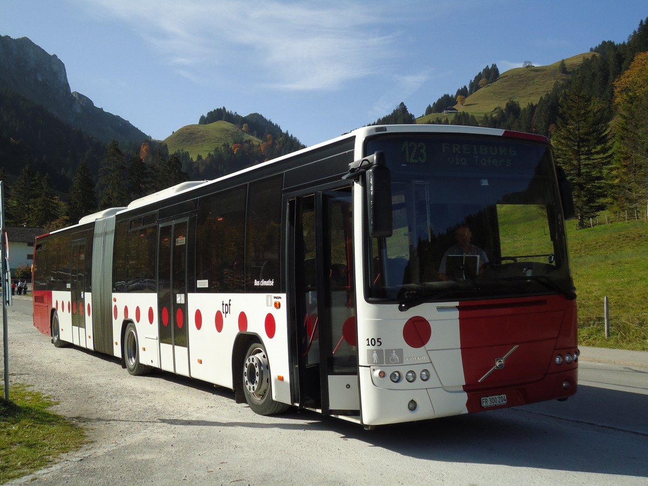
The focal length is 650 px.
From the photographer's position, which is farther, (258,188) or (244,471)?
(258,188)

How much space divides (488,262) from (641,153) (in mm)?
63853

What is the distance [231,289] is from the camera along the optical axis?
9281mm

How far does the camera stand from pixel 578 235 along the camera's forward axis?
171 ft

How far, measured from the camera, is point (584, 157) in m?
68.2

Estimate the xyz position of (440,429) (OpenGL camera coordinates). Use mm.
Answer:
(1359, -2178, -7562)

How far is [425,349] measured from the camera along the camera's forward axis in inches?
247

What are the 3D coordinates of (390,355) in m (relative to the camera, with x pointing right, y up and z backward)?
(0.64, -1.08, -6.22)

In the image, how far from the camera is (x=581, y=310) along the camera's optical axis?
858 inches

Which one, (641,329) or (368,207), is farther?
(641,329)

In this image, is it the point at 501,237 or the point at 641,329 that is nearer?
the point at 501,237

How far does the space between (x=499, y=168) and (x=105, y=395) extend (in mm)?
7579

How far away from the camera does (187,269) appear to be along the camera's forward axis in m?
10.7

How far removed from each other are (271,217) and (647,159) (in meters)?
60.4

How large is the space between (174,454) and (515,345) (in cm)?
369

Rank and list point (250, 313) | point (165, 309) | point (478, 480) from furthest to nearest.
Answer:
point (165, 309) → point (250, 313) → point (478, 480)

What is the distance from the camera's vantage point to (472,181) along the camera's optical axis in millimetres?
6719

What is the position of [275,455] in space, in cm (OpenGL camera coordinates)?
(-49, -214, -652)

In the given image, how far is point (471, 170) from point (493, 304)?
4.58 ft

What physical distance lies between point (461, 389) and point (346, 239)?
1.91 m

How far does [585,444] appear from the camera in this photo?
21.7 feet

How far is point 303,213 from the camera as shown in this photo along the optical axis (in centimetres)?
775

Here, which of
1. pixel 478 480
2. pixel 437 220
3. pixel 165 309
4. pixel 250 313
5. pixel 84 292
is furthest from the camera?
pixel 84 292
